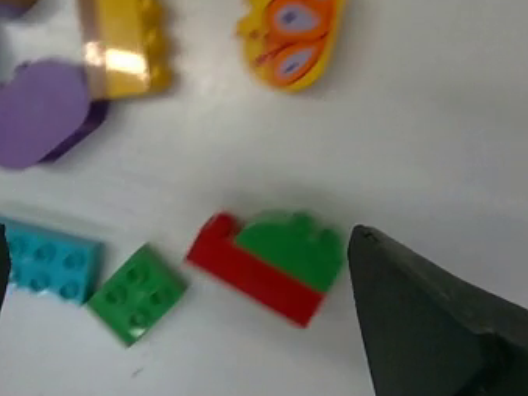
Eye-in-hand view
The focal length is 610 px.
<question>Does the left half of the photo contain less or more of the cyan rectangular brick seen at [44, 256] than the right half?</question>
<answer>more</answer>
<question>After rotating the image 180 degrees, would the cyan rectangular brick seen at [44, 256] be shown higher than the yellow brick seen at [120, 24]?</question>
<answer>yes</answer>
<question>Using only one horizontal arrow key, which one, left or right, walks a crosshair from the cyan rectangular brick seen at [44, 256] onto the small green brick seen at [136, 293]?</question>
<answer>right</answer>
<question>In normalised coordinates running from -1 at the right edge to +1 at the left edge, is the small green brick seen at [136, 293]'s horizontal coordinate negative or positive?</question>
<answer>positive</answer>
